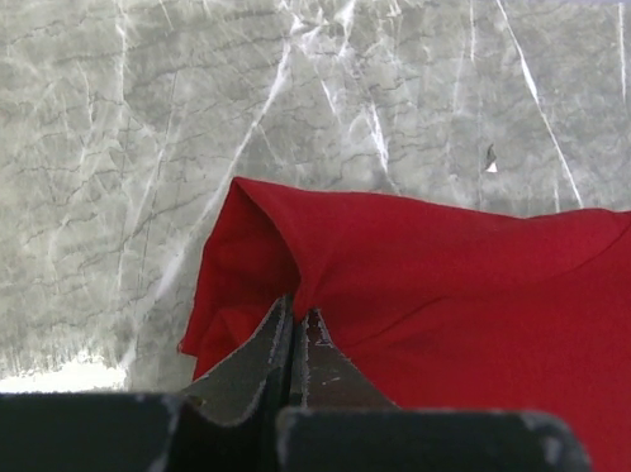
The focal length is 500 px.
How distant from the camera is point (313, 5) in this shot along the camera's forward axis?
0.232 metres

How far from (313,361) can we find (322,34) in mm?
179

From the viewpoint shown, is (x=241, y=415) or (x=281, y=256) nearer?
(x=241, y=415)

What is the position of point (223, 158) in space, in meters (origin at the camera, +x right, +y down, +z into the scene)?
(-0.037, -0.031, 0.203)

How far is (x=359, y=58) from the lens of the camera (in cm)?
23.4

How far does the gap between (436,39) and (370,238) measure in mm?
115

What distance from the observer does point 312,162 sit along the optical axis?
0.215m

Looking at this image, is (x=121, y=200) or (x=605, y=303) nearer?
(x=121, y=200)

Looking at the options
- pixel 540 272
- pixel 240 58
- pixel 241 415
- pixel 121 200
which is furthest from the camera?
pixel 540 272

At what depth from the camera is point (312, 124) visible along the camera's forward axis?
219 mm

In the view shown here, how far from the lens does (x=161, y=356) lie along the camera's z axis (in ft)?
0.589

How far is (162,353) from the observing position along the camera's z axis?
180 mm

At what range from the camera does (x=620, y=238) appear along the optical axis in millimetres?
257

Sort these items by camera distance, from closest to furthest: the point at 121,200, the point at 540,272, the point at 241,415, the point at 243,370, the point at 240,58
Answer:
1. the point at 241,415
2. the point at 243,370
3. the point at 121,200
4. the point at 240,58
5. the point at 540,272

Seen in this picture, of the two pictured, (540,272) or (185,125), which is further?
(540,272)

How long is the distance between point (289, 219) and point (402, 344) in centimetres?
7.9

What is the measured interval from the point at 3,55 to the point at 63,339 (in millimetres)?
108

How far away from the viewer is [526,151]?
253mm

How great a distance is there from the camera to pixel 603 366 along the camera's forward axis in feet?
0.824

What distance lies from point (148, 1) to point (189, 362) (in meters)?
0.148

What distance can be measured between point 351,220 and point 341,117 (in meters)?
0.051

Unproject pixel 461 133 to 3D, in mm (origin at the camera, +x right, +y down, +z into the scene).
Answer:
(71, -50, 243)

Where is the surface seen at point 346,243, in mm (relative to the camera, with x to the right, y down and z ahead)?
(13, 3, 200)
